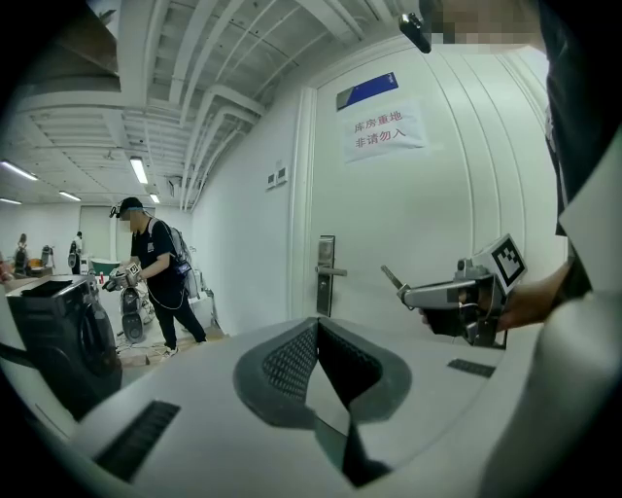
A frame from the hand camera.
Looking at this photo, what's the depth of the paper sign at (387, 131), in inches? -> 14.9 in
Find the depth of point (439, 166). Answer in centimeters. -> 29.1 cm
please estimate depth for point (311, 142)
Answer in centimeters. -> 61.6 cm
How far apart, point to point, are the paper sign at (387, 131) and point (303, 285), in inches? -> 26.5 in
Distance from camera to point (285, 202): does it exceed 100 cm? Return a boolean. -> false
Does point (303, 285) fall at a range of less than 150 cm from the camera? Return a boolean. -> true
